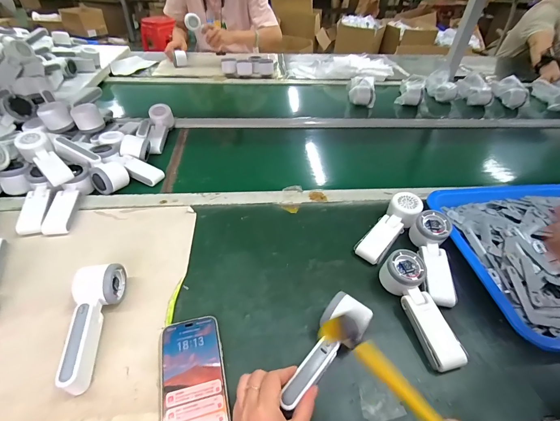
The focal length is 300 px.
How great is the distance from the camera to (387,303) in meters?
0.46

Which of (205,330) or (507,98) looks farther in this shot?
(507,98)

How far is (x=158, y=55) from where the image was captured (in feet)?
4.54

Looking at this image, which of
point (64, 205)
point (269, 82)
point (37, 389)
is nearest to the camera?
point (37, 389)

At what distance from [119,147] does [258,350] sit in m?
0.55

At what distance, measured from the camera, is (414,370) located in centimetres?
39.7

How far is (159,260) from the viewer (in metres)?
0.51

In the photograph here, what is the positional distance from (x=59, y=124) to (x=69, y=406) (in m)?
0.61

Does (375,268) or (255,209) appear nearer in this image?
(375,268)

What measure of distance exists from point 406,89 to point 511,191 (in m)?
0.55

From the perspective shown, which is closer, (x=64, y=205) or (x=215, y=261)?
(x=215, y=261)

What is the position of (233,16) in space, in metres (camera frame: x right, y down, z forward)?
(-0.218, -0.908, 1.396)

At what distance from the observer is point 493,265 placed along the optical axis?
1.610ft

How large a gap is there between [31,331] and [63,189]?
11.36 inches

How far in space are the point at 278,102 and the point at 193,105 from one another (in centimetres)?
45.2

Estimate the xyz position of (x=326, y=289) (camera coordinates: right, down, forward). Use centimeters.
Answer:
(7.7, 13.0, 48.7)

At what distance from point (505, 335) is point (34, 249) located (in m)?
0.77

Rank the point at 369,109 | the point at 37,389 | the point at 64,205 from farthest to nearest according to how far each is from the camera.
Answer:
1. the point at 369,109
2. the point at 64,205
3. the point at 37,389

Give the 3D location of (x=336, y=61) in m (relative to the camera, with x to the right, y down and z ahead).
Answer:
(0.225, -0.595, 1.190)

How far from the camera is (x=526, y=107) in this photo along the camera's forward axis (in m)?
1.09

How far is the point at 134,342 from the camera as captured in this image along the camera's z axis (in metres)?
0.41

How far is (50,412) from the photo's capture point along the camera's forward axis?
1.146 ft

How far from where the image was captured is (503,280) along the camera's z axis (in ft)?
1.52
